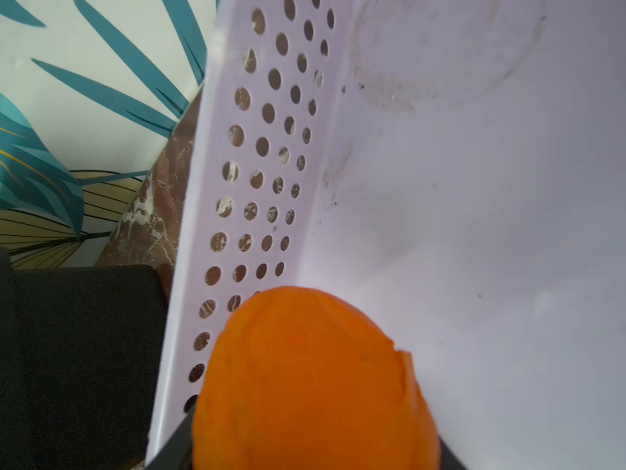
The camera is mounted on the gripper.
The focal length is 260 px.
Say the depth of the spot at 208,167. [centimetres] Return JSON. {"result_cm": 10.6}
Say the depth of the purple basket at 258,162. [centimetres] Return JSON. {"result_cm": 12.6}
Say the depth of the spot at 147,366. [centimetres] Return JSON. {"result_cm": 20.4}
Say the depth of the spot at 88,56. [centimetres] Return JSON. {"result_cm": 20.0}
